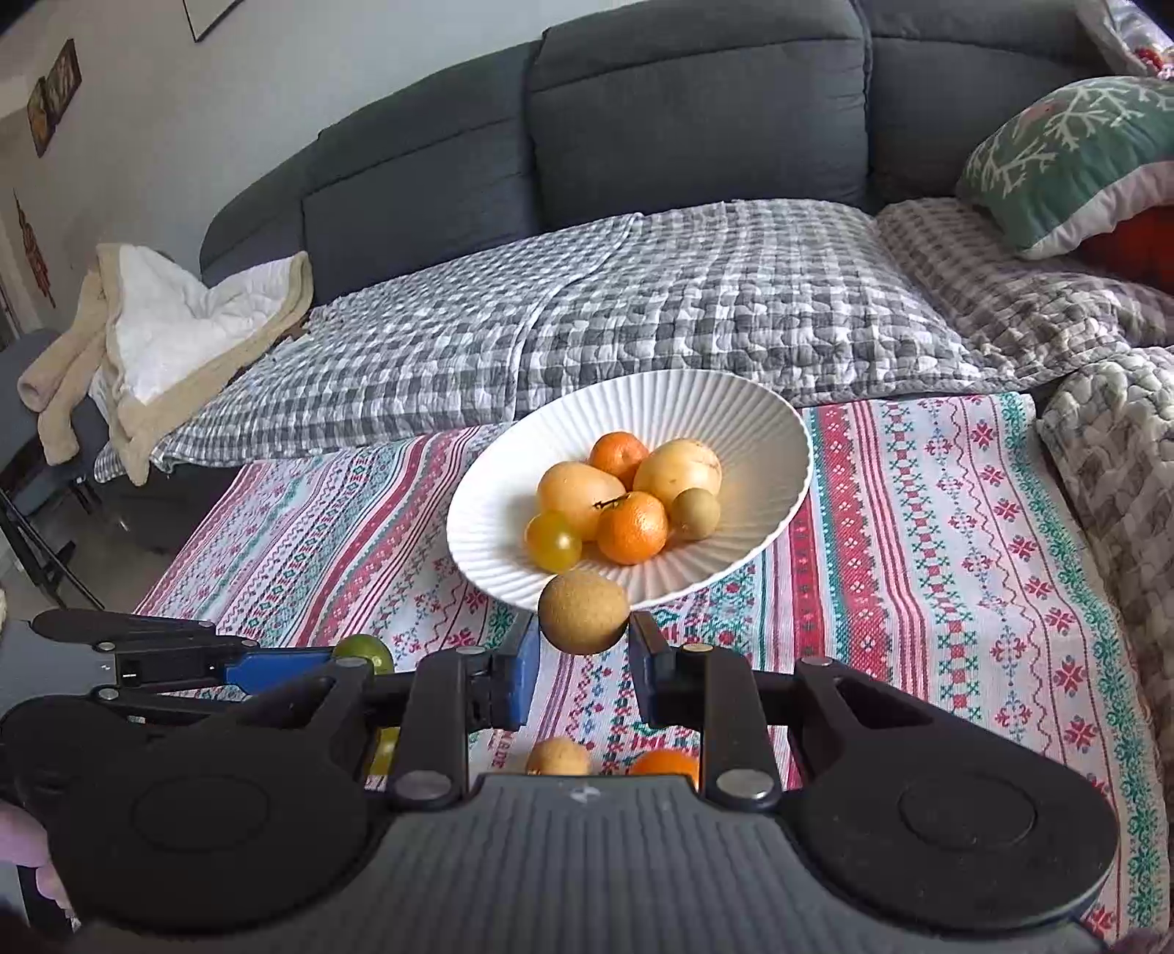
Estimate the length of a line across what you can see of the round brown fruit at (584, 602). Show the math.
Real size ≈ 2.2 cm
Opposite edges: (569, 653), (594, 573)
Size in the image = √((594 − 569)² + (653 − 573)²) = 84 px
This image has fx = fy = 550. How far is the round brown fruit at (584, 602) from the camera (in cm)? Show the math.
Distance = focal length × real size ÷ size in the image = 550 × 2.2 ÷ 84 = 14.4 cm
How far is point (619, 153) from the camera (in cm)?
73.2
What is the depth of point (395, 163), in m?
0.896
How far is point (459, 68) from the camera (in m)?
0.830
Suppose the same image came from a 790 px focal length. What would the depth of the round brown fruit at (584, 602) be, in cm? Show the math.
Distance = focal length × real size ÷ size in the image = 790 × 2.2 ÷ 84 = 20.7 cm
